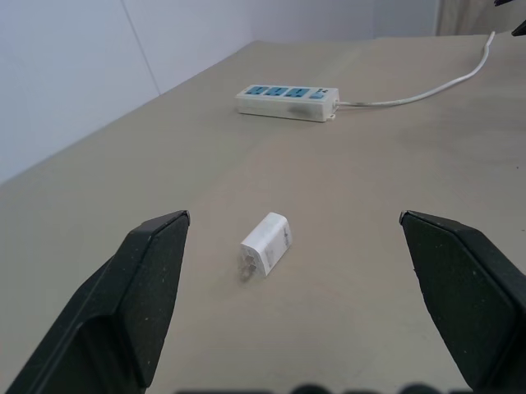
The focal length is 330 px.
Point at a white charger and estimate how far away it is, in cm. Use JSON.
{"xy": [269, 240], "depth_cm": 26.9}
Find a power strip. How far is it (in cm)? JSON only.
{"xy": [300, 103], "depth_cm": 48.5}
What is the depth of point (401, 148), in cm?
38.9
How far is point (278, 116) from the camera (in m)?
0.527
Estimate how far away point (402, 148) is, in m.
0.389
